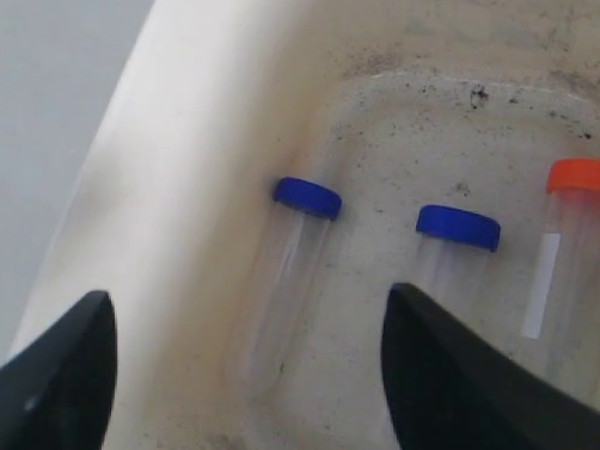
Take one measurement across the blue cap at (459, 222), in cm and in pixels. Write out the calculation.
Real size ≈ 1.3 cm
Endpoints: (455, 241), (462, 211)
Apparent size = √((462 − 455)² + (241 − 211)²) = 31 px
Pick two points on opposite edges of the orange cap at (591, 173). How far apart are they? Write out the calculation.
Real size ≈ 1.2 cm
Endpoints: (590, 190), (593, 159)
Apparent size = √((593 − 590)² + (190 − 159)²) = 31 px
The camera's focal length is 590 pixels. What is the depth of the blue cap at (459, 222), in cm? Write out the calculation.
Distance from the camera = focal length × real size ÷ apparent size = 590 × 1.3 ÷ 31 = 24.7 cm
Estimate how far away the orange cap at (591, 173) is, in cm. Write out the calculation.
Distance from the camera = focal length × real size ÷ apparent size = 590 × 1.2 ÷ 31 = 22.8 cm
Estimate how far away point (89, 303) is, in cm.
10.6
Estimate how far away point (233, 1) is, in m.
0.240
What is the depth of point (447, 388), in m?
0.089
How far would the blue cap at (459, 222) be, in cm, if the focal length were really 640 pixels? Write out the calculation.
Distance from the camera = focal length × real size ÷ apparent size = 640 × 1.3 ÷ 31 = 26.8 cm
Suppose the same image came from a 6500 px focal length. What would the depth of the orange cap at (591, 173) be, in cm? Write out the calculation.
Distance from the camera = focal length × real size ÷ apparent size = 6500 × 1.2 ÷ 31 = 251.6 cm
